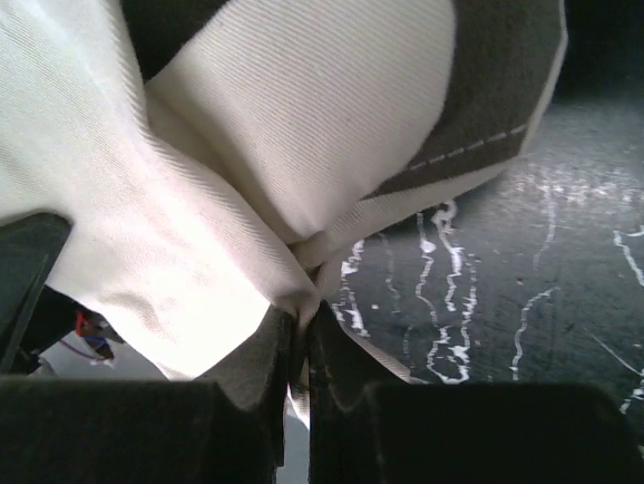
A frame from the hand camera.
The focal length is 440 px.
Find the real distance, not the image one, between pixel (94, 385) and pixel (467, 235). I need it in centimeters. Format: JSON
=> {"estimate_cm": 19.5}
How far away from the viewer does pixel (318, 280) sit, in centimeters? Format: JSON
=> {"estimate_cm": 13.0}
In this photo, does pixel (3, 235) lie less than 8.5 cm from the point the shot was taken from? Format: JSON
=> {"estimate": false}
